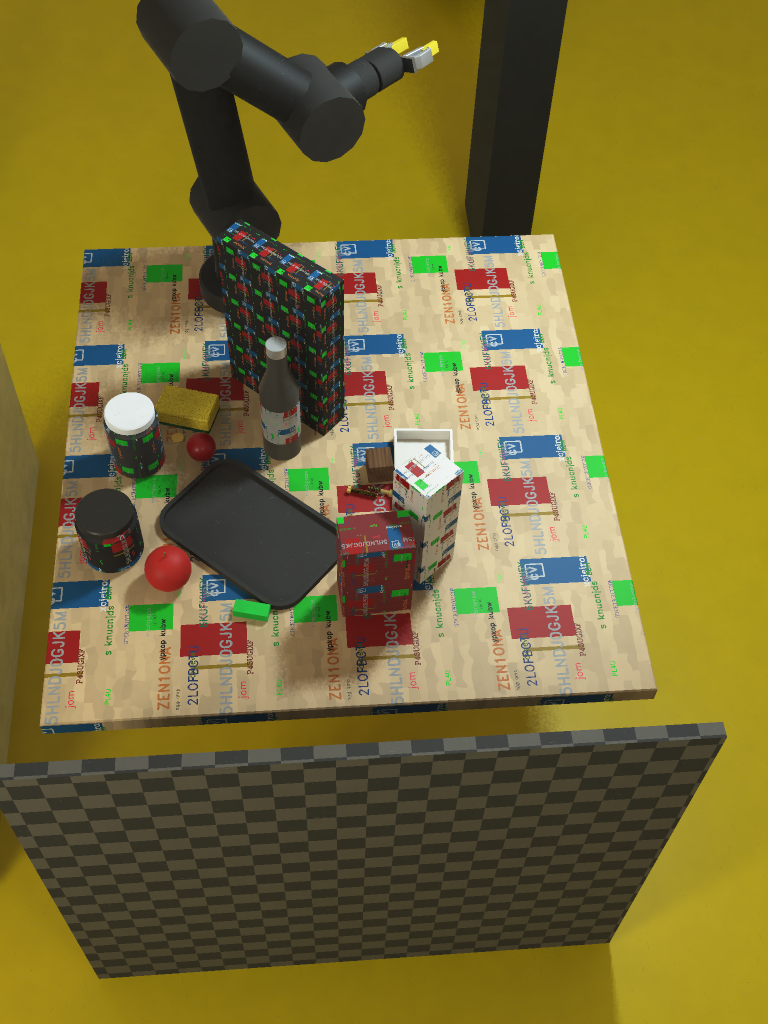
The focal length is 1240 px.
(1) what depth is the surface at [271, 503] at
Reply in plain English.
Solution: Seen from the camera, the surface at [271, 503] lies at a depth of 1.88m.
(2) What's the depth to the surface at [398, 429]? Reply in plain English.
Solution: From the lens, the surface at [398, 429] is about 1.95m away.
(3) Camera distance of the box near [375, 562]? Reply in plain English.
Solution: The box near [375, 562] is at a depth of 1.67m.
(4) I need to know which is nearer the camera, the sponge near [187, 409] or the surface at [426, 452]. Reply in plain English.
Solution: Of the two, the sponge near [187, 409] and the surface at [426, 452], the one nearest the camera is the surface at [426, 452].
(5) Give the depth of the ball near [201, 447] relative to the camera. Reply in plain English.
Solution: The depth of the ball near [201, 447] is 1.90m.
